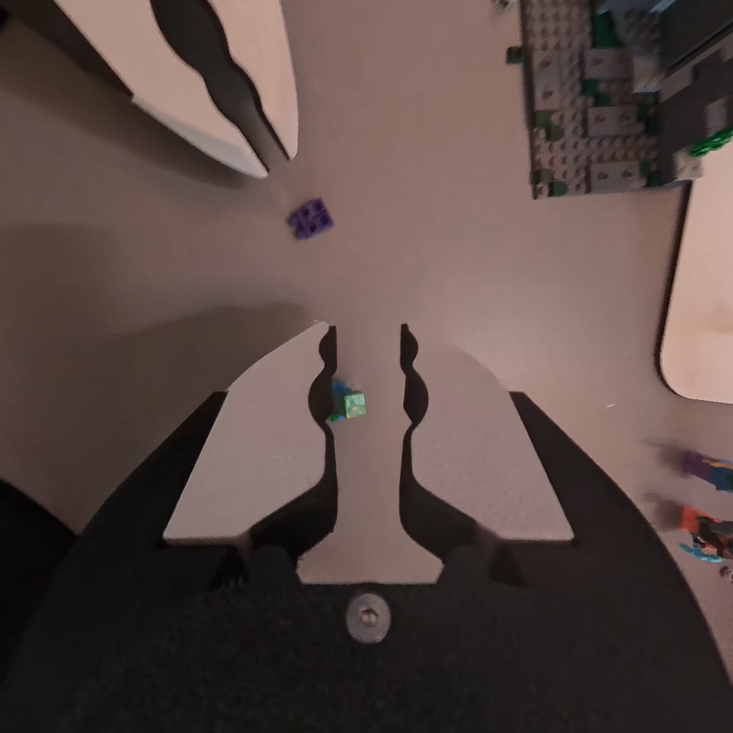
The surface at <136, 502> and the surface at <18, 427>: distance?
7.9 inches
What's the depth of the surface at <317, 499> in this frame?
2.8 inches
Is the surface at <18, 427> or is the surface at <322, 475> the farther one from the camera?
the surface at <18, 427>
